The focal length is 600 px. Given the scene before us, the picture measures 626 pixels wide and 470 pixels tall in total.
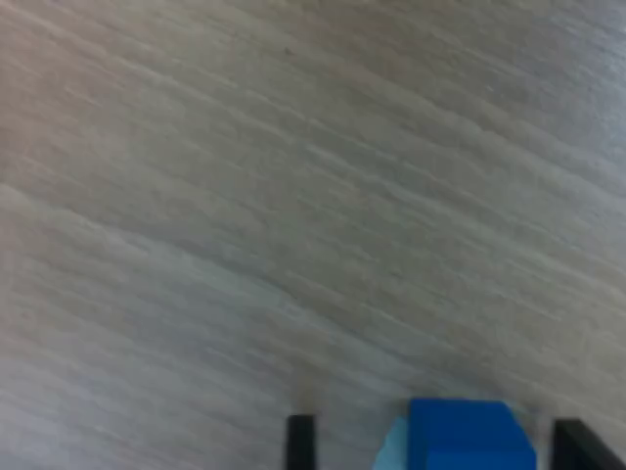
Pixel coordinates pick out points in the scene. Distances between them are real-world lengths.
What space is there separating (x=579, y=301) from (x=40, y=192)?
0.142 m

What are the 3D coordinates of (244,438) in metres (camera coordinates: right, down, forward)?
(-0.019, 0.056, 0.168)

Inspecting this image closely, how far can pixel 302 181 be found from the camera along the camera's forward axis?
15.2 cm

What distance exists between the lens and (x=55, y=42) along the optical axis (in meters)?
0.146

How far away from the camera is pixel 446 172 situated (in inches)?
5.93

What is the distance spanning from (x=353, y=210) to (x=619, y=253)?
0.225ft

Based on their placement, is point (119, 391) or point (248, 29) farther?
point (119, 391)

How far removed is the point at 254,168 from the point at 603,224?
89 mm

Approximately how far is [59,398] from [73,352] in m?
0.014

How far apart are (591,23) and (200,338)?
125mm

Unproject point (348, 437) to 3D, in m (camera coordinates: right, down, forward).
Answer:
(0.010, 0.056, 0.167)

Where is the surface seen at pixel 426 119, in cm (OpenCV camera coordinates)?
(2.8, -2.9, 14.8)

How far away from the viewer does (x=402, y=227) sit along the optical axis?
154 millimetres

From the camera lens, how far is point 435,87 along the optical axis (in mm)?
146

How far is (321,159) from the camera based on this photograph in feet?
0.494

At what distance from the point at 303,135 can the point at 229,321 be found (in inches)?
2.10

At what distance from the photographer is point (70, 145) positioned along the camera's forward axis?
15.2 cm

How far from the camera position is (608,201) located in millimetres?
151

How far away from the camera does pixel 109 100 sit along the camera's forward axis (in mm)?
149
